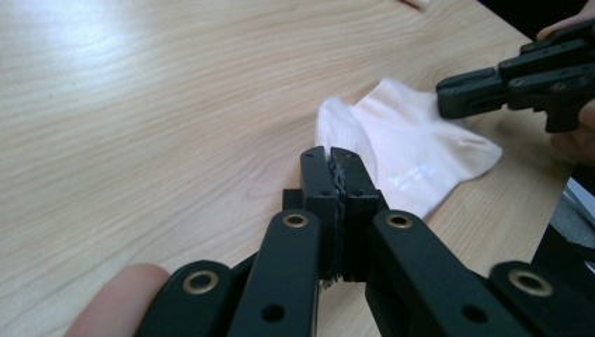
(1) Going by depth from the camera, is the surface at (271, 209) the nearer one relative to the sock near (421, 153)?
Solution: Yes.
(2) Camera-to-surface at (13, 228) range?
Solution: 0.112 meters.
(3) Tell me the distance from the camera to the surface at (101, 98).
Solution: 0.154 meters.
(4) Please determine how far apart the sock near (421, 153) and the surface at (13, 228) are.
Solution: 0.209 meters.
(5) Please tell me the depth of the surface at (265, 20) as seen from the camera.
Solution: 0.241 meters.
(6) Less than 0.11 meters between the lens and the surface at (435, 261)?
Solution: Yes.
(7) Judge whether the surface at (211, 181) lies more than 0.1 meters away from the camera.
Solution: Yes.
